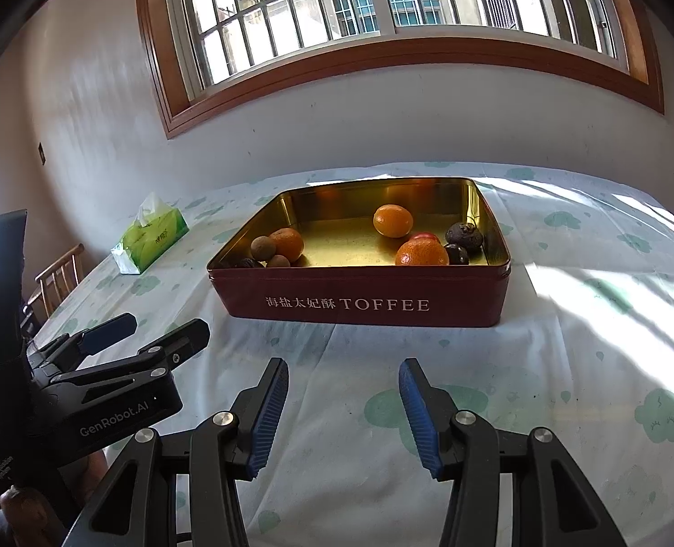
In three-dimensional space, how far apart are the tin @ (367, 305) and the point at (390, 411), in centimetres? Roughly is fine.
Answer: 7 cm
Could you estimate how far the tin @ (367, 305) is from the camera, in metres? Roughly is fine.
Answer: 0.19 m
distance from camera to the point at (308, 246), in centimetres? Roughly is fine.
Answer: 31 cm
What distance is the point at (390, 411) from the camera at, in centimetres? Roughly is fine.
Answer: 14 cm
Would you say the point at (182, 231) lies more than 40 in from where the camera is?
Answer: No
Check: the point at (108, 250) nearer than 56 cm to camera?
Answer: No
